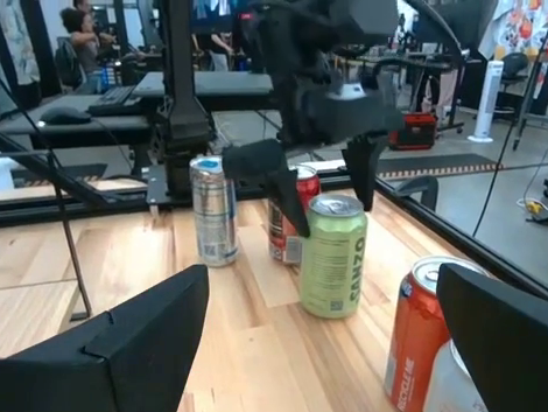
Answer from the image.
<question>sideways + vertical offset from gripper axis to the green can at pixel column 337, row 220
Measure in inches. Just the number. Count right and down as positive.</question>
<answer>(1.3, 3.0)</answer>
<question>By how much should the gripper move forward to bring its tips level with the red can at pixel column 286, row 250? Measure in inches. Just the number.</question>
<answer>13.4</answer>
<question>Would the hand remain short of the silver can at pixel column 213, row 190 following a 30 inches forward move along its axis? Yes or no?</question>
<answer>no</answer>
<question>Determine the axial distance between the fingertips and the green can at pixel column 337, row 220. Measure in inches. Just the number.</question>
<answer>9.3</answer>
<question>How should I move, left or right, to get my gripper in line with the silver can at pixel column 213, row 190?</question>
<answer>left</answer>
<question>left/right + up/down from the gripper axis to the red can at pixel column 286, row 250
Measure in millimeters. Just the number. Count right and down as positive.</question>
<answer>(-18, 159)</answer>
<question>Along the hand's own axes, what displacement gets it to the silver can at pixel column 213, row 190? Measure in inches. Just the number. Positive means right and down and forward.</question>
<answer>(-4.1, 3.1, 13.2)</answer>
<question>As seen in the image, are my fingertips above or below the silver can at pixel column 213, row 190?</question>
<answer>below</answer>
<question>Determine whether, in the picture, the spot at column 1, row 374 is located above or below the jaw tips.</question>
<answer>below</answer>
